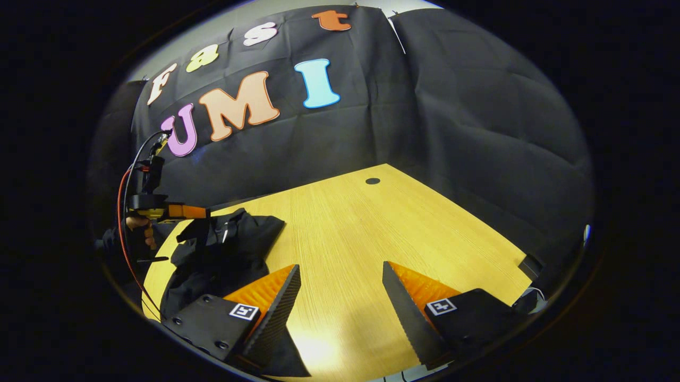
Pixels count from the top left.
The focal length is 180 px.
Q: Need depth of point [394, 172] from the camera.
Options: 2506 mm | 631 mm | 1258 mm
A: 631 mm
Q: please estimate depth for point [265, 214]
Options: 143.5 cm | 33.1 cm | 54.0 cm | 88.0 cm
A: 54.0 cm
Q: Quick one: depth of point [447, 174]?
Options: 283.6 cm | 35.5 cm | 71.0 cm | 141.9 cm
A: 71.0 cm
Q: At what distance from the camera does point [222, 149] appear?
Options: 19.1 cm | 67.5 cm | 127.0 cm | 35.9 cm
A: 67.5 cm
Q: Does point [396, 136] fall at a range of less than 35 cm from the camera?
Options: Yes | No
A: No
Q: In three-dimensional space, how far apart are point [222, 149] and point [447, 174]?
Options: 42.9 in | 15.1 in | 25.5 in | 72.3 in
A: 42.9 in
